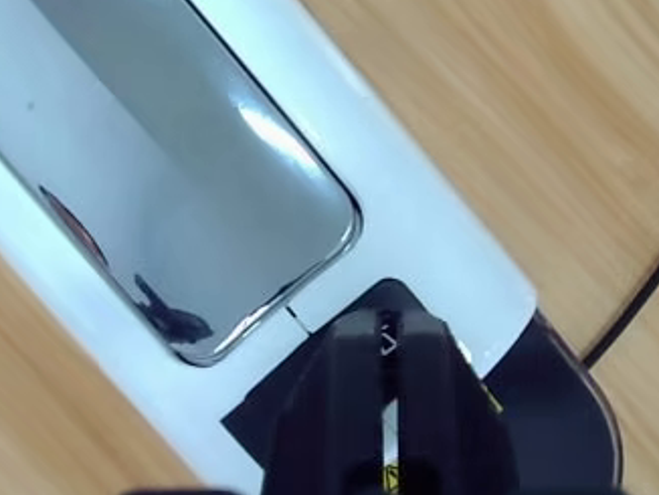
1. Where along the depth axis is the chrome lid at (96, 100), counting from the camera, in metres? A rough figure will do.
0.13 metres
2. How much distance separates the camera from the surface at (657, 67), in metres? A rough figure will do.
0.35 metres
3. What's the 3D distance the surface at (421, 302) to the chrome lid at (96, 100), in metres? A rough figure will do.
0.08 metres
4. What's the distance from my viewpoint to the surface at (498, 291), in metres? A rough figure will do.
0.13 metres
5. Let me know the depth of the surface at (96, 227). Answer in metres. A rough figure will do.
0.13 metres
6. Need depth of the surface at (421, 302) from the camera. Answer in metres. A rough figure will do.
0.13 metres
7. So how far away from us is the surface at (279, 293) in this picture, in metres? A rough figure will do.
0.13 metres
